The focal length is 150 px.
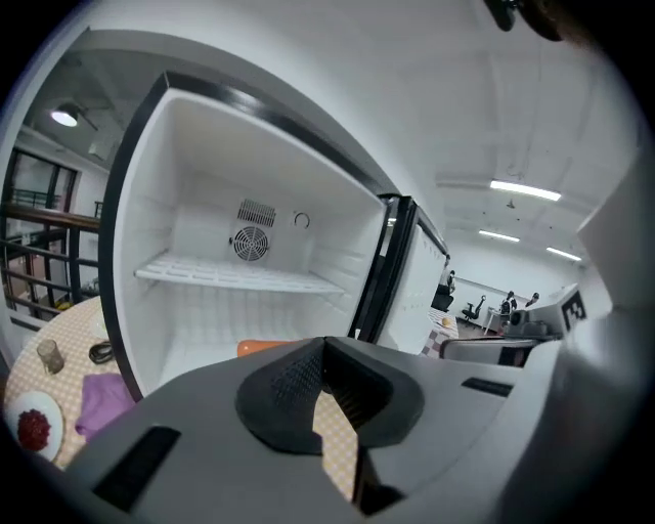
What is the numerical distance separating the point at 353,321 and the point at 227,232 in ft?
1.047

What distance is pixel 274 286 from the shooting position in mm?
234

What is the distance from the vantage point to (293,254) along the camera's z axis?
0.373 metres

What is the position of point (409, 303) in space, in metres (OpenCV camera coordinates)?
(0.189, 0.097, 0.325)

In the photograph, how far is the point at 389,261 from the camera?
28.0 centimetres

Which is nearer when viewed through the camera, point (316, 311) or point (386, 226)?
point (386, 226)

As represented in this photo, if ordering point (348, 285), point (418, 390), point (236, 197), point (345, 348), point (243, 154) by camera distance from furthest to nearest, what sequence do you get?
point (348, 285) > point (236, 197) > point (243, 154) > point (345, 348) > point (418, 390)

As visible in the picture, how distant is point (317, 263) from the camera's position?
41.9cm

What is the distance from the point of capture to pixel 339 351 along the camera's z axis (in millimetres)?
88

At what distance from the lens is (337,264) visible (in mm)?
371

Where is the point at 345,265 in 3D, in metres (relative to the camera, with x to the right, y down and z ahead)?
(0.041, 0.010, 0.350)

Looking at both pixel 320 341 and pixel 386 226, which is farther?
pixel 386 226

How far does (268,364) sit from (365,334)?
0.911ft

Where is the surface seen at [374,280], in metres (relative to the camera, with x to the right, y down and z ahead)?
(0.093, 0.040, 0.301)

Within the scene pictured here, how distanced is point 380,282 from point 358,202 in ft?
0.525

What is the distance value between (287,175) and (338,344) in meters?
0.223

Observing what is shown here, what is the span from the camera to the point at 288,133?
0.128 metres

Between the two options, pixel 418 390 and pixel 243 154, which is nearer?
pixel 418 390

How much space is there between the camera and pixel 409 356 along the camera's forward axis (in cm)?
6.9

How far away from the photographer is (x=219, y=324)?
298mm

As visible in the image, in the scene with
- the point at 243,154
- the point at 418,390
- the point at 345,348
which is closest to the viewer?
the point at 418,390

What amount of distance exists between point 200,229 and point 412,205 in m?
0.396

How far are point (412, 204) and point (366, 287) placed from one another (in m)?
0.184
